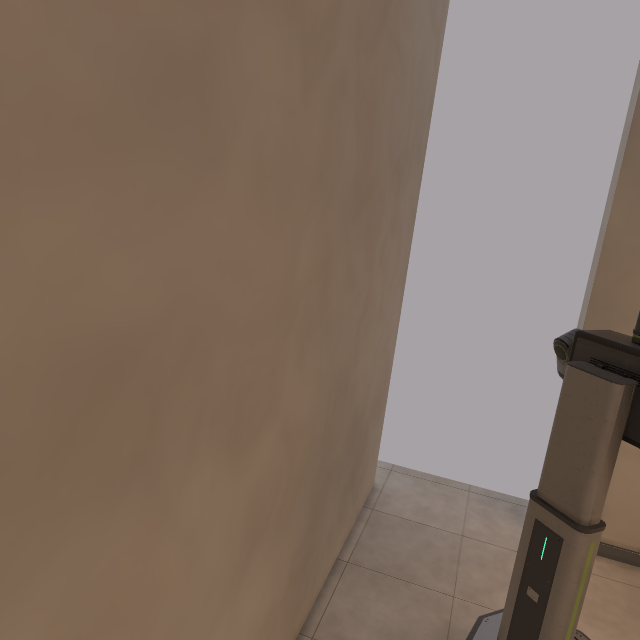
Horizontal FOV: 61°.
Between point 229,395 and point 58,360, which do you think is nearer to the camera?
point 58,360

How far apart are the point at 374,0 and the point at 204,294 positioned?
1.229m

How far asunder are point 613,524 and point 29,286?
3418mm

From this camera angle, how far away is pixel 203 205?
39.00 inches

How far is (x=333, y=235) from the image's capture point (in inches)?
69.67

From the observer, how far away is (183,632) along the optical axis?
1247 millimetres

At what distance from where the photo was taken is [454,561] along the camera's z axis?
2.962 metres

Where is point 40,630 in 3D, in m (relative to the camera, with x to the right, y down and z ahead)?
(-0.402, 0.446, 0.787)

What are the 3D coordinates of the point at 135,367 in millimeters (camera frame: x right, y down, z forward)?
(-299, 77, 886)

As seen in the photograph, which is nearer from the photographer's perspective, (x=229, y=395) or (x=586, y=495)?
(x=229, y=395)

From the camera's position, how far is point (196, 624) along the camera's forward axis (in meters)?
1.308

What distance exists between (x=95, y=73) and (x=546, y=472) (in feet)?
5.729

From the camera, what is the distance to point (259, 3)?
41.20 inches

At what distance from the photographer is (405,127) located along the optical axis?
2.508m

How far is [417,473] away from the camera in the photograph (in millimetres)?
3874

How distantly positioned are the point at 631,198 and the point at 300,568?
94.81 inches

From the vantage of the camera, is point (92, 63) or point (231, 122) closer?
point (92, 63)

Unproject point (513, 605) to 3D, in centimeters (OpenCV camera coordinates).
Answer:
(68.3, 100.8, 193.4)

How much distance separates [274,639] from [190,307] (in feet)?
5.084

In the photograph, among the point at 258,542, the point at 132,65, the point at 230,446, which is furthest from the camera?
the point at 258,542

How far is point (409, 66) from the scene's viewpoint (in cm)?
235.5

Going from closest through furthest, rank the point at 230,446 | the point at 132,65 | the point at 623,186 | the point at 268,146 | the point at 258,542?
the point at 132,65 < the point at 268,146 < the point at 230,446 < the point at 258,542 < the point at 623,186

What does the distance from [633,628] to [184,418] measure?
8.816 ft
